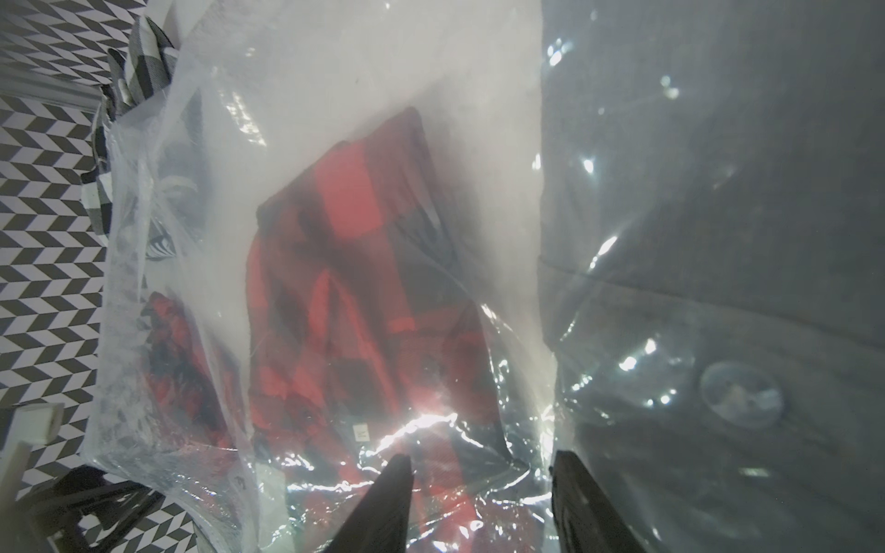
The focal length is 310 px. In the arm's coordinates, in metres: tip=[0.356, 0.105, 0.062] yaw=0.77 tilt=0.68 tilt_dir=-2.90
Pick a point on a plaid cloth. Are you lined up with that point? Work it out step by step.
Plaid cloth: pixel (370, 350)
Going straight down, the gripper lands at: (488, 412)
Gap right in the picture: about -0.055 m
Gap up in the picture: about 0.013 m
Picture right, in the arm's axes = (cos(yaw), sin(yaw)) = (cos(0.77), sin(0.77)) = (0.718, 0.696)
Picture up, in the arm's axes = (-sin(yaw), cos(yaw)) = (-0.696, 0.718)
Move = gap right * picture right + gap up * picture up = -0.055 * (0.718, 0.696) + 0.013 * (-0.696, 0.718) = (-0.049, -0.029) m
New position = tip + move = (0.356, 0.105) + (-0.049, -0.029) = (0.307, 0.076) m
Distance to move = sqrt((-0.049)^2 + (-0.029)^2) = 0.057 m
Lined up (within 0.02 m)? 0.057 >= 0.02, so no
